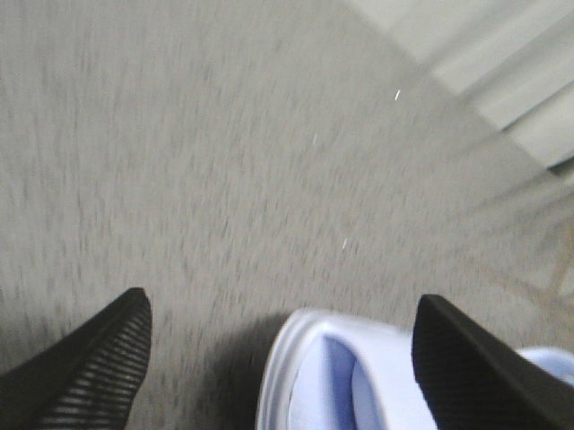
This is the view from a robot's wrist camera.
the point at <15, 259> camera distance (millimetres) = 159
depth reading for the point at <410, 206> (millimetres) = 383
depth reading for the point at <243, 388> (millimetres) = 195
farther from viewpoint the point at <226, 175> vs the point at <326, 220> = point at <326, 220>
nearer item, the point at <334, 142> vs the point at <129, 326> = point at <129, 326>
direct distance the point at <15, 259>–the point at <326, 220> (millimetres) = 181
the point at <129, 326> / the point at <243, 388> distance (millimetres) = 115
